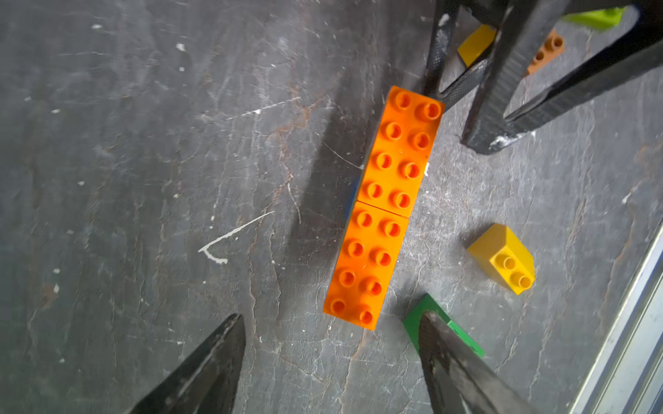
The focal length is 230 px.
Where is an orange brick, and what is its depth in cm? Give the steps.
Position in the image: (376, 227)
Edge pixels: (347, 321), (382, 210)
Apparent size = sqrt((382 - 347)^2 + (321 - 210)^2) = 116 px
Physical size ≈ 6.2 cm
Depth = focal length * physical size / apparent size = 230 * 6.2 / 116 = 12.3 cm
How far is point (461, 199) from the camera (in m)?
0.19
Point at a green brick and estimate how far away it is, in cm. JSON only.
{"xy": [602, 19], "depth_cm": 18.1}
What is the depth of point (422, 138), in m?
0.12
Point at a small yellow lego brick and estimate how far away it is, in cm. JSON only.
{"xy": [502, 257], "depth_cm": 15.8}
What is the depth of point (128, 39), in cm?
18.4
